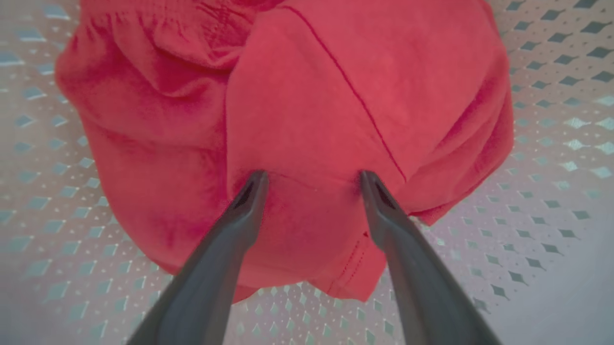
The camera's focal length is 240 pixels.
Can you tell how much farther the camera is from the spot at pixel (348,323) than from the spot at pixel (55,46)? Tell me briefly.
2.3 in, approximately.

Can you tell how much farther the camera is from the spot at pixel (565,181) than from the spot at pixel (82,274)? Tell me briefly.
0.9 in, approximately.

camera to the spot at pixel (65,191) distance pls
Tell me briefly.
I'd say 4.3 in.

How far from the spot at pixel (55,46) is the spot at pixel (73,286)? Tell me briefly.
I'd say 4.0 in.

Could you tell me how far apart the spot at pixel (84,248) and the spot at pixel (65,191) really are? Tell me briefly.
Straight line: 1.2 in.

9.2 in — is the spot at pixel (73,286) closer than that to the camera? Answer yes or no.
Yes

